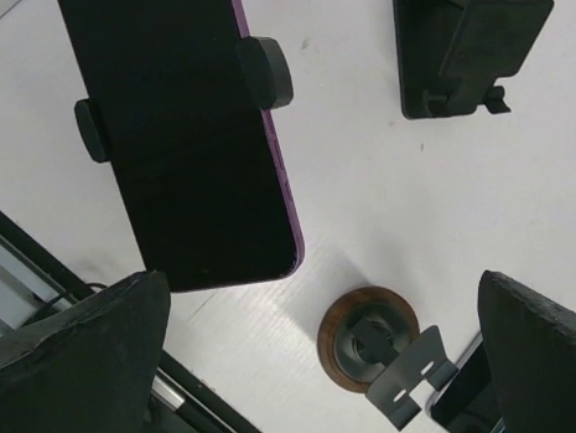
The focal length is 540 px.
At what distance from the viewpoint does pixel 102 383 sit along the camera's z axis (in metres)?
0.108

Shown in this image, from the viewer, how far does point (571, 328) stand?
9.4 cm

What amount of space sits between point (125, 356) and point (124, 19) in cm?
13.8

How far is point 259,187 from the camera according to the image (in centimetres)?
20.8

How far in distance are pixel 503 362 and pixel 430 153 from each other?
0.369 metres

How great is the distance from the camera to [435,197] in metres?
0.476

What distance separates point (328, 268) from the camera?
0.460 m

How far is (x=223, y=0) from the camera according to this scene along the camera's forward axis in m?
0.192

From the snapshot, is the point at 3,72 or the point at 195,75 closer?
the point at 195,75

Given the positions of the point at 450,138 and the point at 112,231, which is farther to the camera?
the point at 450,138

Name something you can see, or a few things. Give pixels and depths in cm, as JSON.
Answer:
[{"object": "phone stand", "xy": [264, 75], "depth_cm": 19.3}, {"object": "black folding stand", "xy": [462, 30], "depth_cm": 36.1}, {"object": "wooden-based stand", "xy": [370, 340], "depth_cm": 45.2}]

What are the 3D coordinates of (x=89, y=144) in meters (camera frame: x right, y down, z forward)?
(-0.080, -0.029, 0.224)

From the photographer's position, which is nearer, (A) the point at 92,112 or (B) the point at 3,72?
(A) the point at 92,112

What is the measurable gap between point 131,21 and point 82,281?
269 millimetres

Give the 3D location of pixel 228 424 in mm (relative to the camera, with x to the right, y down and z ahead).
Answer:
(-49, 174, 453)

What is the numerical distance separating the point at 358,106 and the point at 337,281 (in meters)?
0.151

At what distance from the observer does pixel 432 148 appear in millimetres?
472

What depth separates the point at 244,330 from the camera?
0.450m
